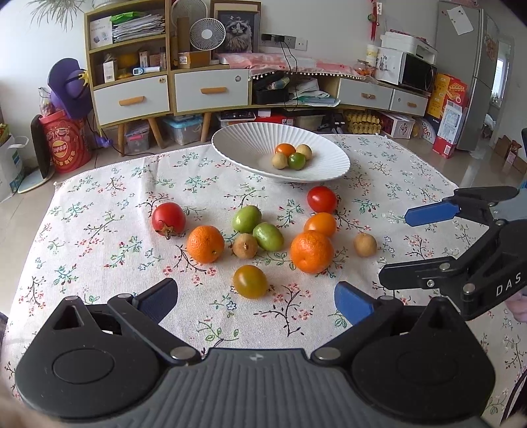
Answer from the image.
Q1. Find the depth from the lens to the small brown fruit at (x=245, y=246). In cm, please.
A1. 23.3cm from the camera.

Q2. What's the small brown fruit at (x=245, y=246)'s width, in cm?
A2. About 2.6cm across.

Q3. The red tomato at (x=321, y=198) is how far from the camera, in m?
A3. Depth: 0.286m.

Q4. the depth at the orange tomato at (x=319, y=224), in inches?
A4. Close to 9.8in.

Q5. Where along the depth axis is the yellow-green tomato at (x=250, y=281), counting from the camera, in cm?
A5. 20.1cm from the camera.

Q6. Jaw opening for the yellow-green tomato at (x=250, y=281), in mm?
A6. The yellow-green tomato at (x=250, y=281): about 28mm.

